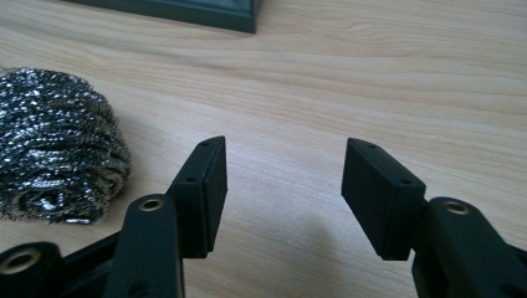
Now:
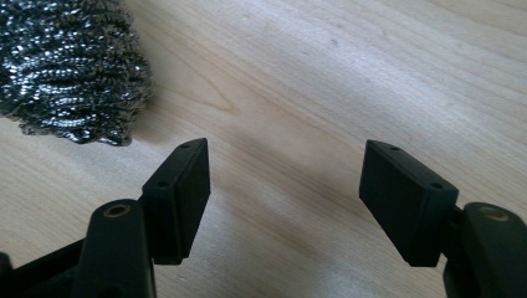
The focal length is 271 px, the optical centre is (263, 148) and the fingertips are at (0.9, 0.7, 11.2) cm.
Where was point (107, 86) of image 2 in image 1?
[91, 154]
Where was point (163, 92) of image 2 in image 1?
[138, 183]
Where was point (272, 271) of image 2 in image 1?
out of view
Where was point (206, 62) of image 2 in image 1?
[179, 154]
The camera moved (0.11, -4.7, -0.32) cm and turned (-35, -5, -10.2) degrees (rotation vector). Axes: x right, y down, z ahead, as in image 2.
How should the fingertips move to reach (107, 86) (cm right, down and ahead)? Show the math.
Match in image 1: (91, 154)
Lens distortion: small
Corrected for the turn = (91, 154) rotated by (35, 5, 10.2) degrees = (106, -65)
Parallax in y = -65 - 86 = -151 px
Pixels from centre = -65 - 148 = -213 px
Depth = (focal length * move down - pixels from centre * move ahead) / parallax = (271 * (-4.7) - (-213) * (-0.32)) / (-151) = (-1273.7 - 68.16) / (-151) = -1341.86 / (-151) = 8.9 cm
Right of the camera = (x - centre x) * depth / focal length = (107 - 263) * 8.9 / 271 = -5.1 cm
Down from the camera = (y - centre y) * depth / focal length = (86 - 148) * 8.9 / 271 = -2.0 cm
Offset = (right, down, depth) - fingertips = (-5.1, -2.0, 8.9) - (0.9, 0.7, 11.2) = (-6.0, -2.7, -2.3) cm
Would the fingertips close on that exact spot? no
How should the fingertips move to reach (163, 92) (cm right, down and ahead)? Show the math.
Match in image 1: (138, 183)
Lens distortion: small
Corrected for the turn = (138, 183) rotated by (35, 5, 10.2) degrees = (162, -16)
Parallax in y = -16 - 92 = -108 px
Pixels from centre = -16 - 148 = -164 px
Depth = (focal length * move down - pixels from centre * move ahead) / parallax = (271 * (-4.7) - (-164) * (-0.32)) / (-108) = (-1273.7 - 52.48) / (-108) = -1326.18 / (-108) = 12.3 cm
Right of the camera = (x - centre x) * depth / focal length = (163 - 263) * 12.3 / 271 = -4.5 cm
Down from the camera = (y - centre y) * depth / focal length = (92 - 148) * 12.3 / 271 = -2.5 cm
Offset = (right, down, depth) - fingertips = (-4.5, -2.5, 12.3) - (0.9, 0.7, 11.2) = (-5.4, -3.2, 1.1) cm
Would the fingertips close on that exact spot? no
